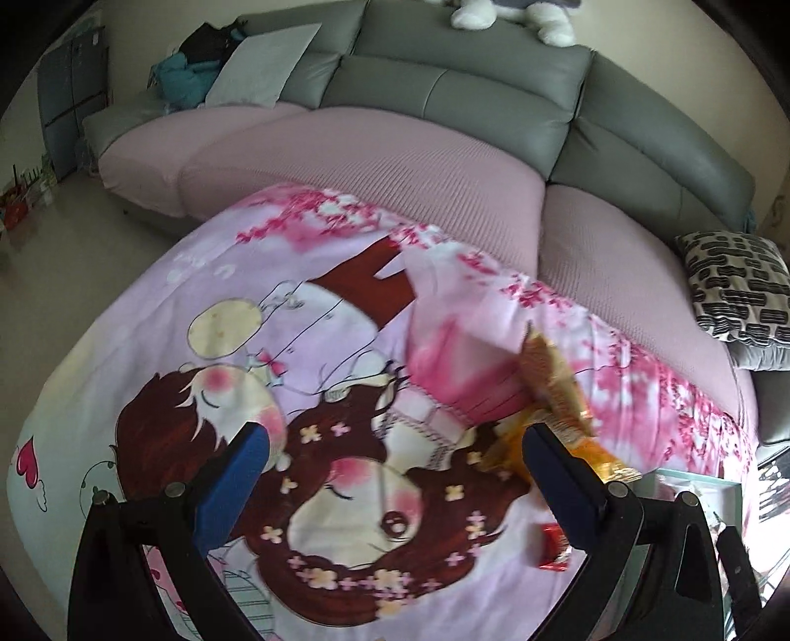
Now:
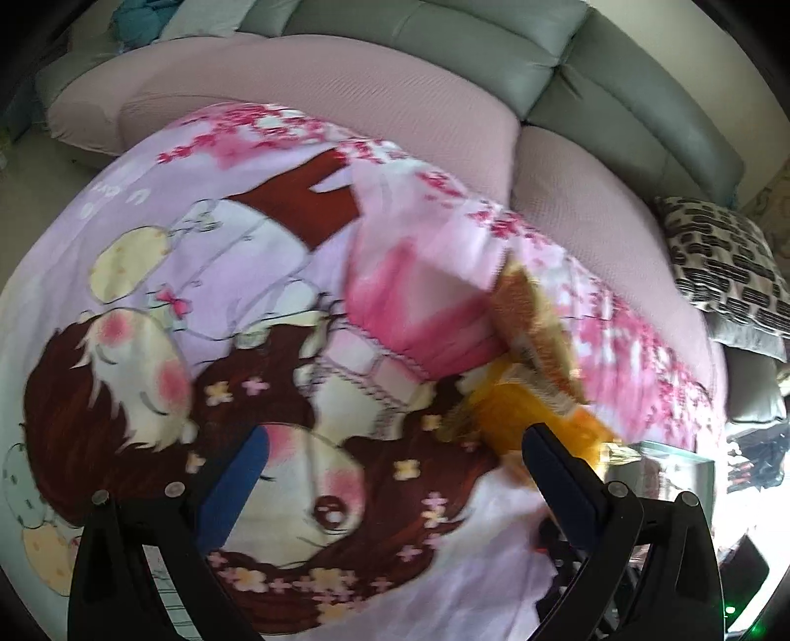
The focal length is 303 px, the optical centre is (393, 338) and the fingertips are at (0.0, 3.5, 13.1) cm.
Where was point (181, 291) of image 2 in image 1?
[278, 355]
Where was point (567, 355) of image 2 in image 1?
[577, 400]
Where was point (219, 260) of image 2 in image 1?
[307, 333]
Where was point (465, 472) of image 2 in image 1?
[500, 495]
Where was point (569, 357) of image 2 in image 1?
[579, 401]
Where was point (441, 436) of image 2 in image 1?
[481, 467]
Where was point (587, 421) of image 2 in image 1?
[591, 447]
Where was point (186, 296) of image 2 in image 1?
[282, 360]
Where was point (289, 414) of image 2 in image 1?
[366, 450]
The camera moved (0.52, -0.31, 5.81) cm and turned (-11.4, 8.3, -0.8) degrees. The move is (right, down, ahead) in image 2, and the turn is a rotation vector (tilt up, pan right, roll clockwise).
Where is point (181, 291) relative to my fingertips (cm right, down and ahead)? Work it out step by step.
Same point in image 1: (278, 355)
Lens distortion: too large to triangulate
Estimated depth ≈ 14.5 cm
Right of the camera ≈ -12.5 cm
Down from the camera ≈ -2.8 cm
Offset = (right, down, depth) − fingertips = (-12.5, -2.8, 14.5) − (0.0, 3.5, 13.1) = (-12.5, -6.3, 1.4) cm
Would closing now pinch that exact spot? no
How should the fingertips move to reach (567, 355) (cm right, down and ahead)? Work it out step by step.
Same point in image 1: (577, 400)
Lens distortion: too large to triangulate
Estimated depth ≈ 15.5 cm
Right of the camera ≈ 10.0 cm
Down from the camera ≈ 1.0 cm
Offset = (right, down, depth) − fingertips = (10.0, 1.0, 15.5) − (0.0, 3.5, 13.1) = (10.0, -2.5, 2.4) cm
Would closing now pinch that exact spot? no
